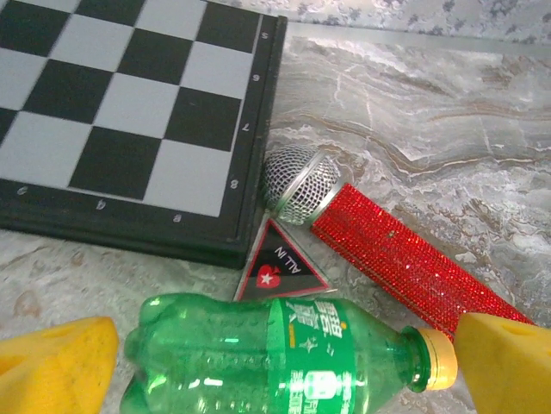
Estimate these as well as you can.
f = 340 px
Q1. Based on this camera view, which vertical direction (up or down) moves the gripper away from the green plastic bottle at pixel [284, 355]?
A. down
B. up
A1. B

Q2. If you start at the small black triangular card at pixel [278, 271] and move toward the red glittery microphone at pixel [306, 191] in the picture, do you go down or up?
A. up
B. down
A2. A

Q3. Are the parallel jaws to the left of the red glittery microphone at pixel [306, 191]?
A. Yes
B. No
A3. A

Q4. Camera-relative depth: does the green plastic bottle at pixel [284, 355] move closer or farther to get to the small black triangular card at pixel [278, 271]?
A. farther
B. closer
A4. A

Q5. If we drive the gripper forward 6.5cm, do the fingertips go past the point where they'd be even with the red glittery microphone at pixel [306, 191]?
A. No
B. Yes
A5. A

